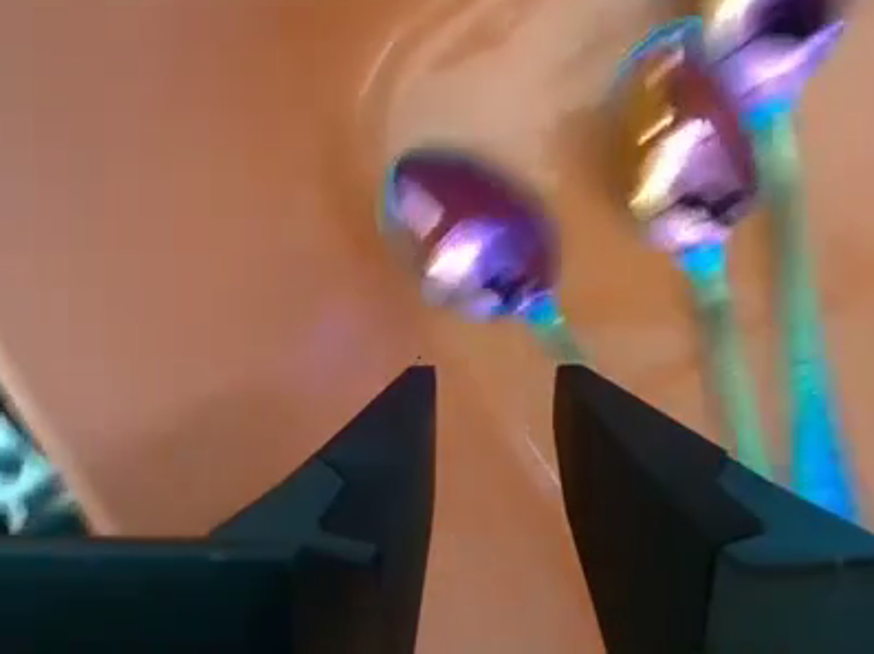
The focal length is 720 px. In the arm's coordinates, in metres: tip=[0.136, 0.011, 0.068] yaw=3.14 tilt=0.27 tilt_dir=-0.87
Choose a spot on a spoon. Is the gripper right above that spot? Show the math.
Spoon: at (472, 227)
Where the gripper would land: (518, 302)
Offset right in the picture ≈ -0.011 m
Offset up in the picture ≈ 0.019 m
Picture right, in the arm's axes = (cos(yaw), sin(yaw)) = (cos(3.14), sin(3.14)) = (-1.000, 0.002)
Picture up, in the arm's axes = (-sin(yaw), cos(yaw)) = (-0.002, -1.000)
Move = offset right × picture right + offset up × picture up = -0.011 × (-1.000, 0.002) + 0.019 × (-0.002, -1.000) = (0.011, -0.019) m
Target = tip + move = (0.136, 0.011) + (0.011, -0.019) = (0.147, -0.008) m
Distance to move = √(0.011² + (-0.019)²) = 0.022 m
Lined up (within 0.02 m)? 0.022 ≥ 0.02, so no
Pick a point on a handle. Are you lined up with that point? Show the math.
Handle: at (701, 260)
Where the gripper would land: (518, 302)
Offset right in the picture ≈ 0.046 m
Offset up in the picture ≈ 0.010 m
Picture right, in the arm's axes = (cos(yaw), sin(yaw)) = (cos(3.14), sin(3.14)) = (-1.000, 0.002)
Picture up, in the arm's axes = (-sin(yaw), cos(yaw)) = (-0.002, -1.000)
Move = offset right × picture right + offset up × picture up = 0.046 × (-1.000, 0.002) + 0.010 × (-0.002, -1.000) = (-0.046, -0.010) m
Target = tip + move = (0.136, 0.011) + (-0.046, -0.010) = (0.090, 0.001) m
Distance to move = √((-0.046)² + (-0.010)²) = 0.047 m
Lined up (within 0.02 m)? 0.047 ≥ 0.02, so no
